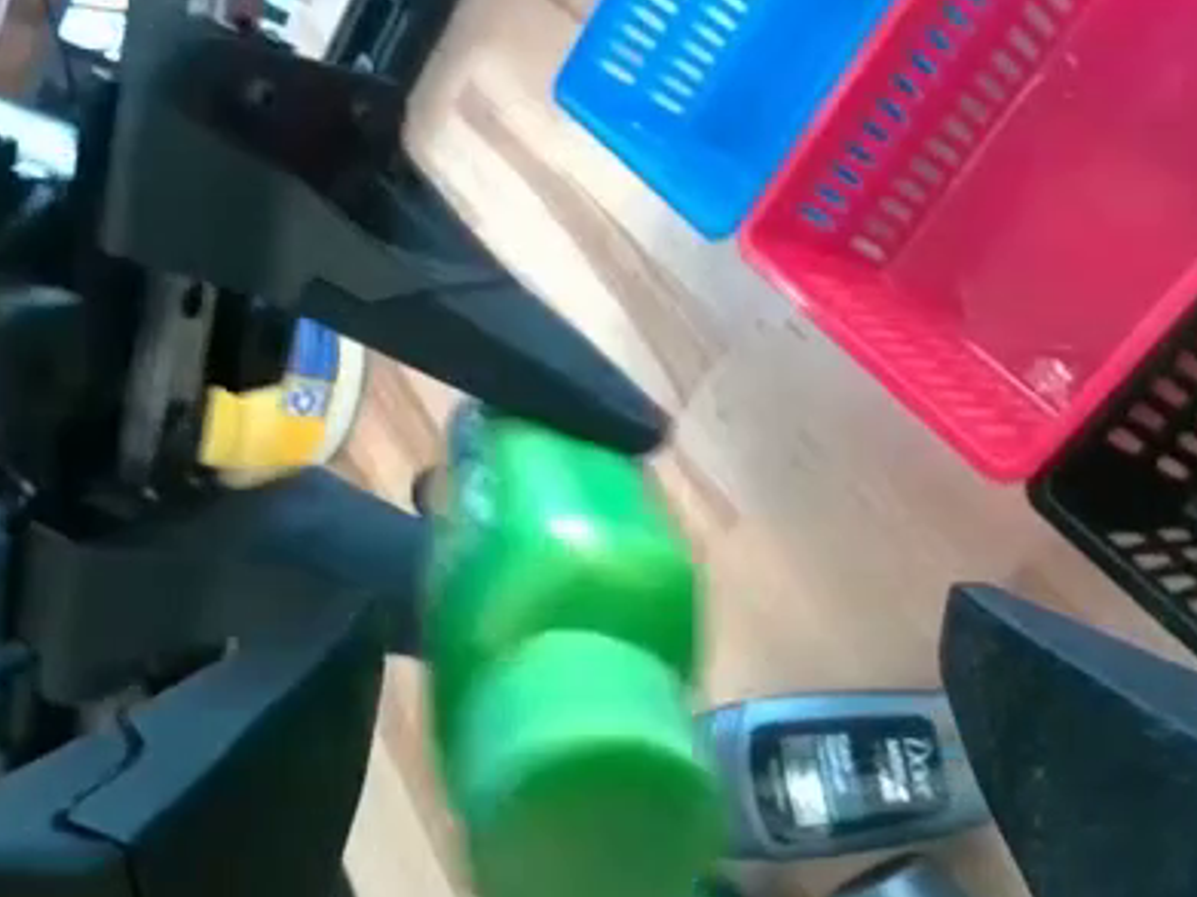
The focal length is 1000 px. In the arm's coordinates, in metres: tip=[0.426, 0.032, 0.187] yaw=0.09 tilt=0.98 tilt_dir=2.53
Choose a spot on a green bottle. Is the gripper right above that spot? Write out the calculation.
Green bottle: pixel (564, 570)
Where the gripper would land: (683, 643)
Error right in the picture ≈ 0.006 m, ignoring height (the point only appears left of the landing spot because of the viewpoint)
Error up in the picture ≈ 0.006 m
Picture right, in the arm's axes = (cos(yaw), sin(yaw)) = (cos(0.09), sin(0.09)) = (0.996, 0.090)
Picture up, in the arm's axes = (-sin(yaw), cos(yaw)) = (-0.090, 0.996)
Move = error right * picture right + error up * picture up = 0.006 * (0.996, 0.090) + 0.006 * (-0.090, 0.996) = (0.005, 0.007) m
Goal = tip + move = (0.426, 0.032) + (0.005, 0.007) = (0.431, 0.039) m
Length of the move = sqrt(0.005^2 + 0.007^2) = 0.009 m
Lined up (within 0.02 m)? 0.009 < 0.02, so yes
